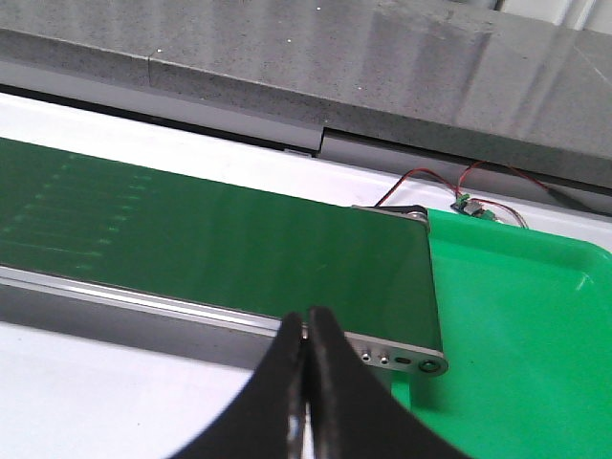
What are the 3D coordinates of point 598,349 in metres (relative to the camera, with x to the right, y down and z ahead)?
(0.285, 0.127, 0.458)

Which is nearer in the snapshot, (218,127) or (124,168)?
(124,168)

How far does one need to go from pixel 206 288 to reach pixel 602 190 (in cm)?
54.3

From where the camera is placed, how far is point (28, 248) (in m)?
0.35

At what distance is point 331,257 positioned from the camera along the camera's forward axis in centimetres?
40.1

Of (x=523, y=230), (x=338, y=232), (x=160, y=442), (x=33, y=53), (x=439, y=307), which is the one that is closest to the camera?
(x=160, y=442)

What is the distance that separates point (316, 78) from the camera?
61.2cm

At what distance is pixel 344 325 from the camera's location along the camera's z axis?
0.35 m

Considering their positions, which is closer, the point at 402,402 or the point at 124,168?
the point at 402,402

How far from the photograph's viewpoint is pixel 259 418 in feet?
0.23

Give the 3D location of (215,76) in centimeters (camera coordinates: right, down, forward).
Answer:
(-10.6, -17.2, 57.5)

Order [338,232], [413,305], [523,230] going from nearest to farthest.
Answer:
[413,305] < [338,232] < [523,230]

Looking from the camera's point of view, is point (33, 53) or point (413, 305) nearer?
point (413, 305)

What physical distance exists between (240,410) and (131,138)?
1.935ft

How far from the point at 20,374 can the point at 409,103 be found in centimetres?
49.9

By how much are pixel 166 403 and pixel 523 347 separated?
0.32 metres

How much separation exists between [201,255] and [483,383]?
26.3 cm

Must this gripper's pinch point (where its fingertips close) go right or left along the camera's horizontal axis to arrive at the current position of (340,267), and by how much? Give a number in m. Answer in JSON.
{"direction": "right", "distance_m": 0.029}

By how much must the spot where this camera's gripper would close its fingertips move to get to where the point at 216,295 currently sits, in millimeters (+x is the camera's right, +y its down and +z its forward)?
(-67, 26, 235)

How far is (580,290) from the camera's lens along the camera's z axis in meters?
0.52

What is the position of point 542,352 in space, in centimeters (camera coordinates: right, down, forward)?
(22.4, 12.5, 44.4)

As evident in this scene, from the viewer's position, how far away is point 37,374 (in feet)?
1.16

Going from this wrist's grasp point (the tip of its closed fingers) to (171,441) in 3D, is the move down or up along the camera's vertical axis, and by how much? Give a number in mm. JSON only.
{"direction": "down", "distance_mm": 125}

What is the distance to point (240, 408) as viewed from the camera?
0.238 ft

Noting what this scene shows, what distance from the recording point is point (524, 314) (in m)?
0.48

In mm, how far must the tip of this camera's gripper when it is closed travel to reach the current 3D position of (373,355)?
245
